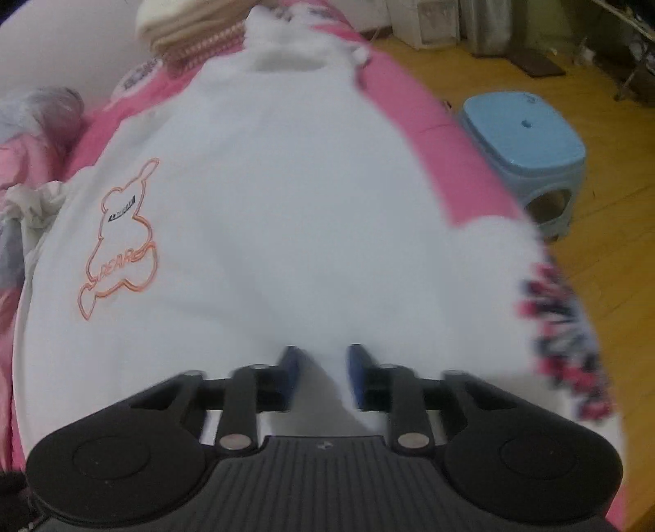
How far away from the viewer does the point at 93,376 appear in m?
0.237

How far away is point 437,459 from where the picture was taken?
53 millimetres

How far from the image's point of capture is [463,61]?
0.984 metres

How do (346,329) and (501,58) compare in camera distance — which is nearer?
(346,329)

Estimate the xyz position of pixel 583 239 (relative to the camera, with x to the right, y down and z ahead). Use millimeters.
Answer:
(674, -111, 581)

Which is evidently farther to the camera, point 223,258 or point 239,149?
point 239,149

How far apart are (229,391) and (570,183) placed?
67.1 cm

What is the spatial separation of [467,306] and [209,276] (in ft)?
0.595

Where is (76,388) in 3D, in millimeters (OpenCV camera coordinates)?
(-281, 119, 241)

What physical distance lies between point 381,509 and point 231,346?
0.170 metres

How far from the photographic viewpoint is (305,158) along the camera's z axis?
230 mm

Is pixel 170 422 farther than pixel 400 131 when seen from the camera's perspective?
No

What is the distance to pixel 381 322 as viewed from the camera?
166 mm

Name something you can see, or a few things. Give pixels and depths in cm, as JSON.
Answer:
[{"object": "blue stool", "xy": [523, 139], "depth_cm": 45.4}]

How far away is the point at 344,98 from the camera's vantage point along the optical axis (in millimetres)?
245

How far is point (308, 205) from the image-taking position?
0.214 metres

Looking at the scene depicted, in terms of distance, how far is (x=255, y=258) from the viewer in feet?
0.698

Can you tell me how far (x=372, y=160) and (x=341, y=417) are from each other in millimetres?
176
